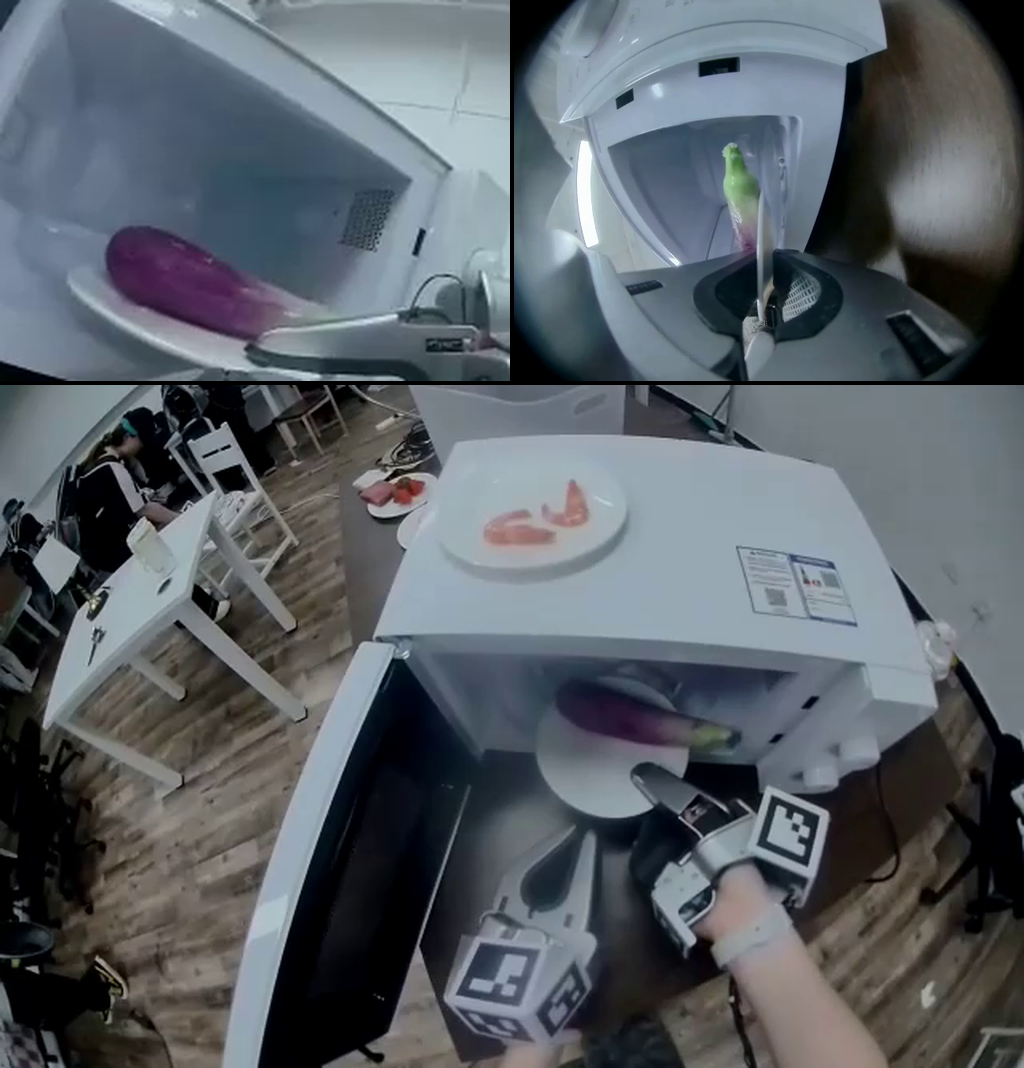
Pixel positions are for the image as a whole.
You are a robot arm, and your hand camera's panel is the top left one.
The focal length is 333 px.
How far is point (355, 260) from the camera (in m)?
0.274
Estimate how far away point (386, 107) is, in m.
2.109
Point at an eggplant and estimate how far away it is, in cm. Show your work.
Pixel: (187, 278)
Opposite edges: (197, 326), (222, 259)
Apparent size = sqrt((222 - 197)^2 + (326 - 259)^2) = 72 px
Physical size: about 4.1 cm
Distance = focal length * physical size / apparent size = 333 * 4.1 / 72 = 19.0 cm
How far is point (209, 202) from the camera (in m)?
0.456
